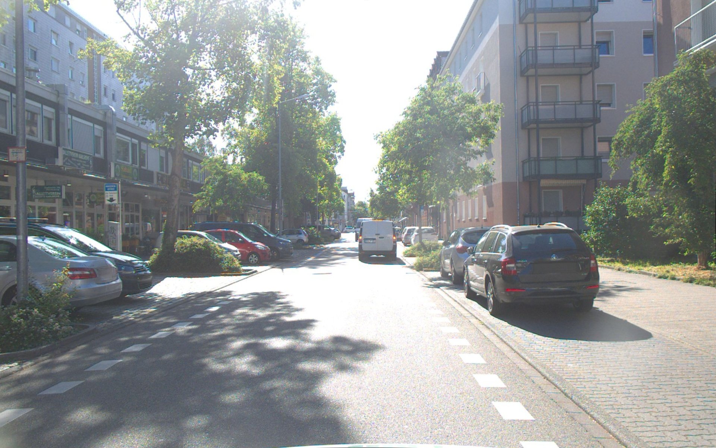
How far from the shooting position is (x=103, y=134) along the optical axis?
31378 millimetres

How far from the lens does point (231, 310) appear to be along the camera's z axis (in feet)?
38.8

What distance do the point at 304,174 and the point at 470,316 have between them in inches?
1677

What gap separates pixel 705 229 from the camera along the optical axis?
1520 cm

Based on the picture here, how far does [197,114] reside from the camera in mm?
20920

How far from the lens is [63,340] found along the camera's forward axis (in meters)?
8.49

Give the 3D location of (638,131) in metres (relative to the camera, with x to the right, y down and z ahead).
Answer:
(7.69, -2.38, 16.84)

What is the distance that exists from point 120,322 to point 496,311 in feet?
21.9

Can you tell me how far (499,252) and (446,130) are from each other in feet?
36.2

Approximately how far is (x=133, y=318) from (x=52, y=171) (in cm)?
1445

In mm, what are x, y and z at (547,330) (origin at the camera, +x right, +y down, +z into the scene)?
(2638, 1514, 8647)

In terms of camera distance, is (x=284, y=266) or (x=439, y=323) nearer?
(x=439, y=323)

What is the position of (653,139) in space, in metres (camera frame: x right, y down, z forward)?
(8.04, -2.15, 16.75)

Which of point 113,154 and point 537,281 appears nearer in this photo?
point 537,281

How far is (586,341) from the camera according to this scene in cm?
782

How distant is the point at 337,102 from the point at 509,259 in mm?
49305

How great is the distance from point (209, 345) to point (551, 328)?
4897 millimetres

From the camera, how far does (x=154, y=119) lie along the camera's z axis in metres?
20.4

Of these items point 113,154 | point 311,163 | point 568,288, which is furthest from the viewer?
point 311,163

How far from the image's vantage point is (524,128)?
3356 cm

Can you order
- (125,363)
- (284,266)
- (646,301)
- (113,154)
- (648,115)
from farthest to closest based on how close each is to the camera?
(113,154) → (284,266) → (648,115) → (646,301) → (125,363)

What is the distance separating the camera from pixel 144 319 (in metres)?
11.3

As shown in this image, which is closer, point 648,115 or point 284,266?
point 648,115
